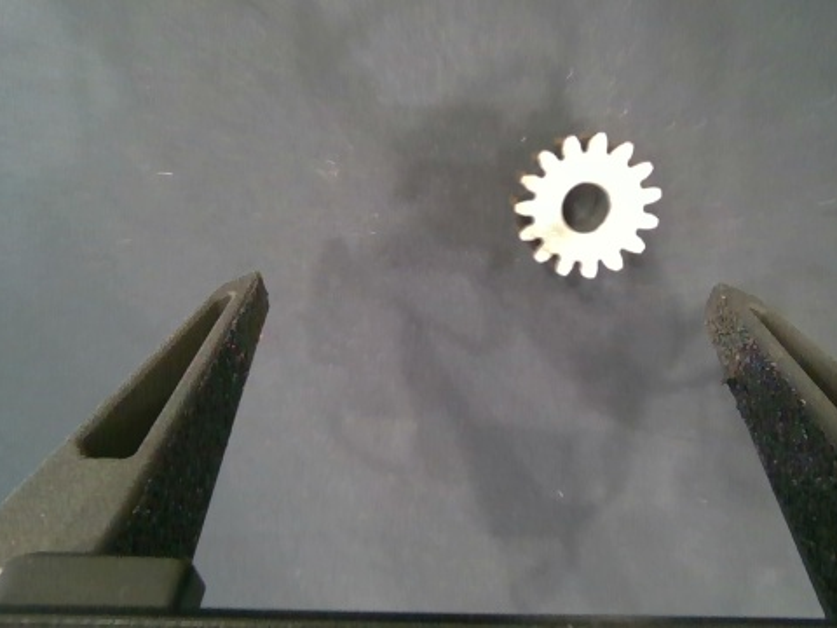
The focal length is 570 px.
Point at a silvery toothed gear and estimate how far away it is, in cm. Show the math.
Location: (597, 166)
Edge pixels: (568, 139), (605, 266)
Size in the image = √((605 − 568)² + (266 − 139)²) = 132 px
True size ≈ 4.0 cm
Depth = focal length × true size ÷ size in the image = 570 × 4.0 ÷ 132 = 17.3 cm
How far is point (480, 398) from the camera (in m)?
0.215
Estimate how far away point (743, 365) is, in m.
0.109
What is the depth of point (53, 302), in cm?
20.5
